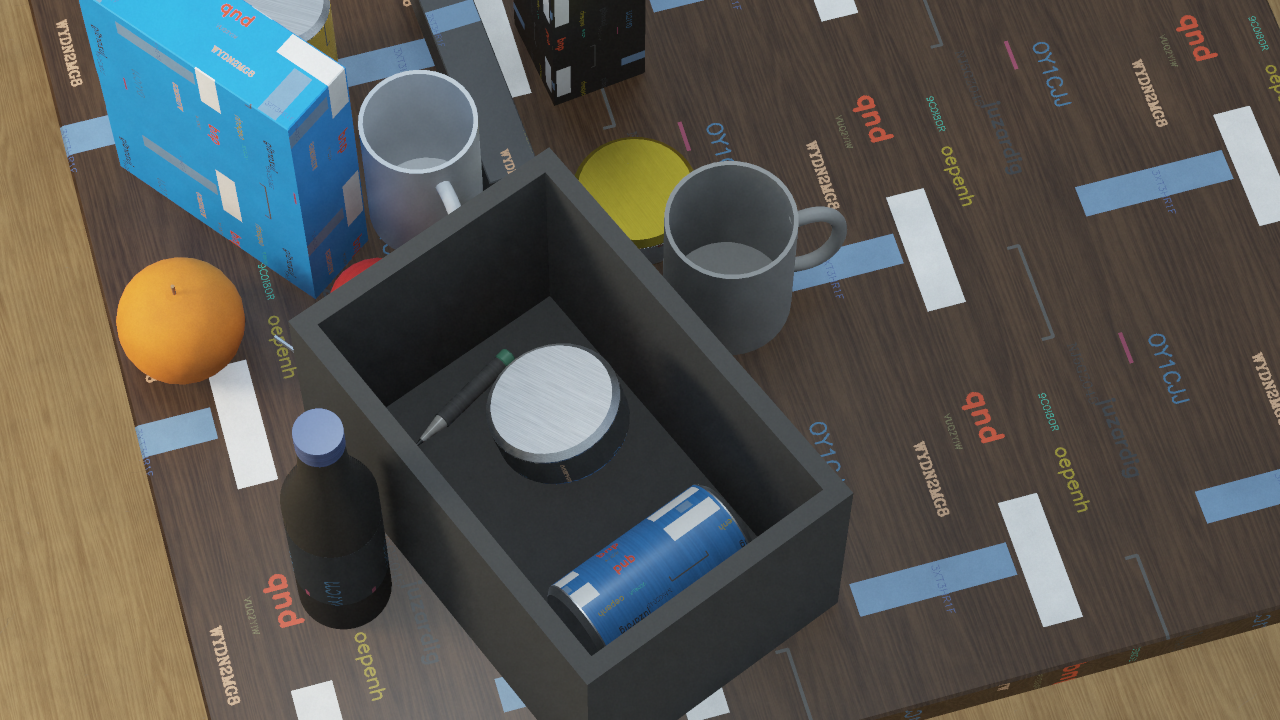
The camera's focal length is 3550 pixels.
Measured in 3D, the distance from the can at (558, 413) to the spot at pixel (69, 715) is 3.9 ft.
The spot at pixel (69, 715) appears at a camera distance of 10.5 ft.
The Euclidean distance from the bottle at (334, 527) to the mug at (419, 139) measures 1.2 ft.
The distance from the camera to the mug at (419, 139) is 7.8 ft.
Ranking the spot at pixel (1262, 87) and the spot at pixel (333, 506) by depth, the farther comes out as the spot at pixel (1262, 87).
